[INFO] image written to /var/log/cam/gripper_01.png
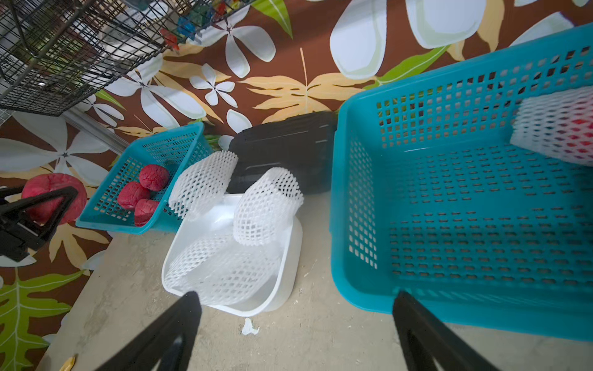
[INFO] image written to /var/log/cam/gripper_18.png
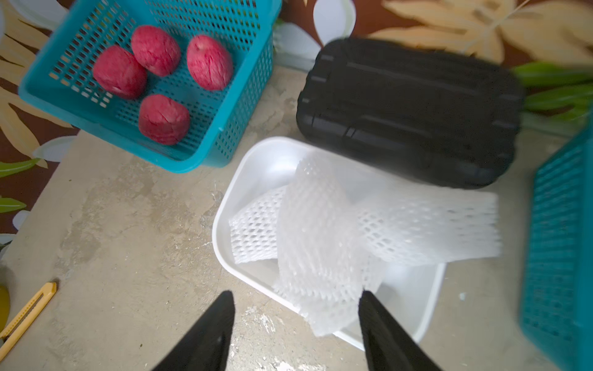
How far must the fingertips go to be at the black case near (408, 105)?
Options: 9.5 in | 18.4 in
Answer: 9.5 in
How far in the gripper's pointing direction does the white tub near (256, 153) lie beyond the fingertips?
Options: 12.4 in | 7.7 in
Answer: 7.7 in
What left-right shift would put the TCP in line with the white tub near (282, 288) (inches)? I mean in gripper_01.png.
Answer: Left by 0.7 in.
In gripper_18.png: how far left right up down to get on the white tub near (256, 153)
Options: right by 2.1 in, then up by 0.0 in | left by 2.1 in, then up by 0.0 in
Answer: left by 2.1 in, then up by 0.0 in
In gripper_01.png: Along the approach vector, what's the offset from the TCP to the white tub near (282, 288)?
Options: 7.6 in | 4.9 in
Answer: 4.9 in
